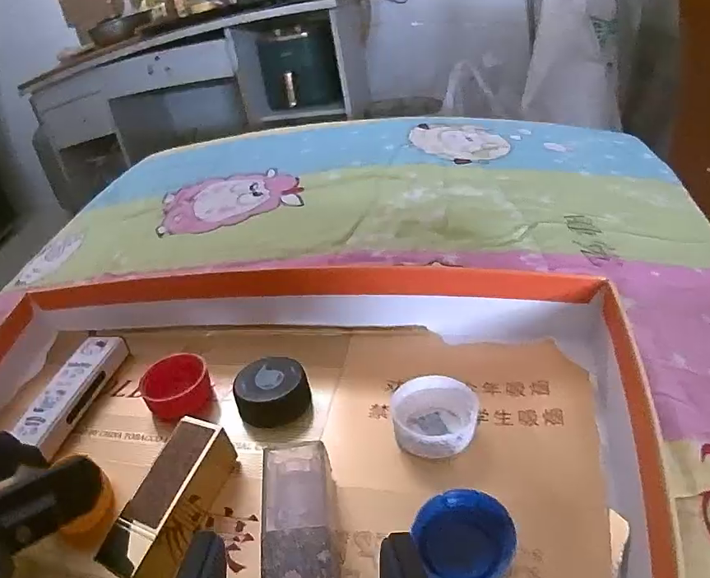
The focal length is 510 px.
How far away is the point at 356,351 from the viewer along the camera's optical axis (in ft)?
0.707

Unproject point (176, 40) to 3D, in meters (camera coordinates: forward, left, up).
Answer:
(1.443, 0.536, 0.838)

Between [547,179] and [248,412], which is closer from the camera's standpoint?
[248,412]

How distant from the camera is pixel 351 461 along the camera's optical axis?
0.549ft

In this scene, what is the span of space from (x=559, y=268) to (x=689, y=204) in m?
0.170

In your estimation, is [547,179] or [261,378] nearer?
[261,378]

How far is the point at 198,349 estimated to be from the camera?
0.232m

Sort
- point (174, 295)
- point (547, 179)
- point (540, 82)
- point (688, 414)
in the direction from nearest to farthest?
point (688, 414)
point (174, 295)
point (547, 179)
point (540, 82)

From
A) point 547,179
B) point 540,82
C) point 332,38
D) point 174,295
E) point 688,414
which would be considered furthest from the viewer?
point 332,38

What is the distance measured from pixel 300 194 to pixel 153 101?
68.04 inches

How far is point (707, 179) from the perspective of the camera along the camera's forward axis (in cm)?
67.5

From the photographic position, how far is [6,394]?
0.738 feet

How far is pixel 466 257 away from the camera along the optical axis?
0.904ft

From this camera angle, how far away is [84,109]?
1.608 m

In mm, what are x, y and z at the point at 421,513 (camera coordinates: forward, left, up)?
(133, -20, -63)

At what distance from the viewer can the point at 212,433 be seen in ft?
0.524

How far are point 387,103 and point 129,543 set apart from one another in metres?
1.888

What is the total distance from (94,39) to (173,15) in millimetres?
332

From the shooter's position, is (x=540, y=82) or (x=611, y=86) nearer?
(x=611, y=86)

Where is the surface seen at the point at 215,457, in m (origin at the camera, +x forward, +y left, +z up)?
(0.158, 0.046, -0.055)

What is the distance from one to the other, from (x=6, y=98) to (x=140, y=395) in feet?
9.088

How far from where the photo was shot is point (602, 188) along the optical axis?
1.130 feet

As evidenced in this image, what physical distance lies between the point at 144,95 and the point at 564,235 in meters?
1.848
